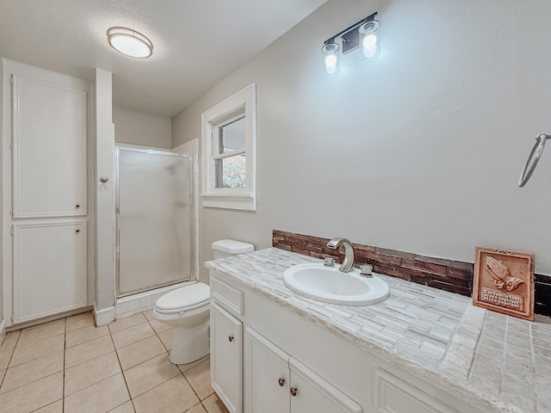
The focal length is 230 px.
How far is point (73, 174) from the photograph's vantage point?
7.31 feet

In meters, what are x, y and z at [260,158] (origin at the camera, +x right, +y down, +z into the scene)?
(-0.12, -0.38, 1.84)

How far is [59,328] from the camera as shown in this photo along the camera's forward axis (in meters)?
2.07

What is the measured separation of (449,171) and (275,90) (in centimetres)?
127

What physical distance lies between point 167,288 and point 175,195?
1.06m

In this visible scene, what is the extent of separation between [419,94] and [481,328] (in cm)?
91

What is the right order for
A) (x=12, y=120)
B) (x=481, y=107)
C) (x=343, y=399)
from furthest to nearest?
1. (x=12, y=120)
2. (x=481, y=107)
3. (x=343, y=399)

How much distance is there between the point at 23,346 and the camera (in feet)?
5.92

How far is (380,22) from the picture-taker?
1122 mm

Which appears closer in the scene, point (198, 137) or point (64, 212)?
point (64, 212)

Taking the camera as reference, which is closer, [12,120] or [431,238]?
[431,238]

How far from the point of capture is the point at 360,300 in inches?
31.6

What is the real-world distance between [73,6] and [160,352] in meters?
2.38

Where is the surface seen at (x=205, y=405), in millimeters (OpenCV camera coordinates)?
(-399, 1133, 1307)

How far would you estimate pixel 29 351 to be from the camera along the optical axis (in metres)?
1.75

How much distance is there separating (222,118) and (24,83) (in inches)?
66.1

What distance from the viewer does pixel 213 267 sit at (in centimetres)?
124

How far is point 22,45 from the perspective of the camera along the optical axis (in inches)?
69.1

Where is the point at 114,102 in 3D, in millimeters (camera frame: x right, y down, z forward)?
(-1953, -1262, 2795)

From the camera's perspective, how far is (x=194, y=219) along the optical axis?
9.24 feet

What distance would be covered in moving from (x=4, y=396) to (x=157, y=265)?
1320mm

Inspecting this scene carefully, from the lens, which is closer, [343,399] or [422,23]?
[343,399]

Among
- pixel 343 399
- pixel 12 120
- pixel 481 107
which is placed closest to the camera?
pixel 343 399
